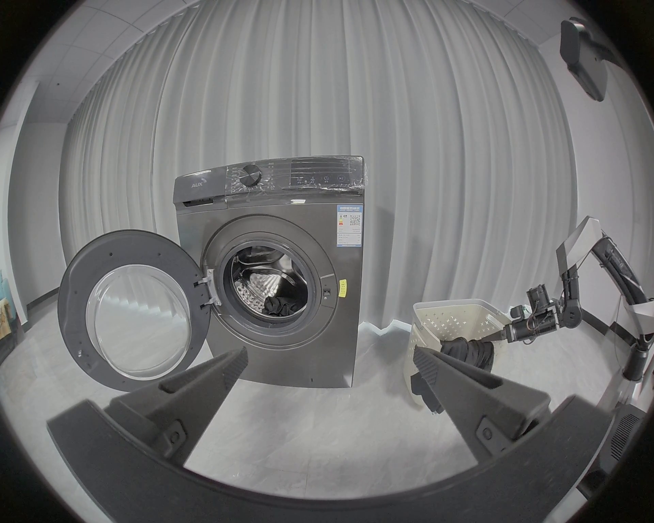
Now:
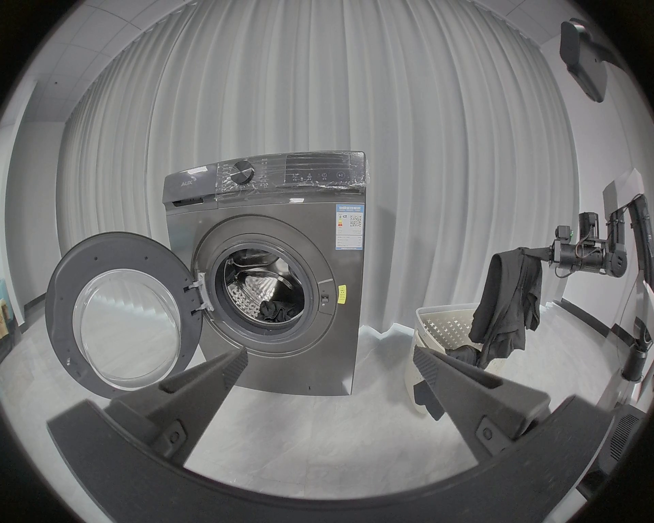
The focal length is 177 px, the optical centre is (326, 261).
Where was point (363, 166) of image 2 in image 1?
[362, 170]
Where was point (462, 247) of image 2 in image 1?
[459, 245]
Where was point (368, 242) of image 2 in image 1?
[367, 240]
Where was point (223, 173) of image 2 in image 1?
[232, 175]
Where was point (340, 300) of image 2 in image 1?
[341, 294]
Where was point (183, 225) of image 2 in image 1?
[192, 224]
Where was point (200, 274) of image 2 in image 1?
[209, 270]
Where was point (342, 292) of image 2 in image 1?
[343, 286]
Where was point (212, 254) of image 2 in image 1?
[221, 252]
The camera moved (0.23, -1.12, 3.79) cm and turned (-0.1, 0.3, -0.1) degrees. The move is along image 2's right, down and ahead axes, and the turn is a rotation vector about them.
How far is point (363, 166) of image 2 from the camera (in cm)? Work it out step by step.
Match in image 1: (362, 170)
Lens distortion: too large to triangulate
Estimated depth ≈ 37.7 cm
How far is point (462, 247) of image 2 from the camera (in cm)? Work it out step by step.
Match in image 1: (459, 245)
Lens distortion: too large to triangulate
Estimated depth ≈ 81.4 cm
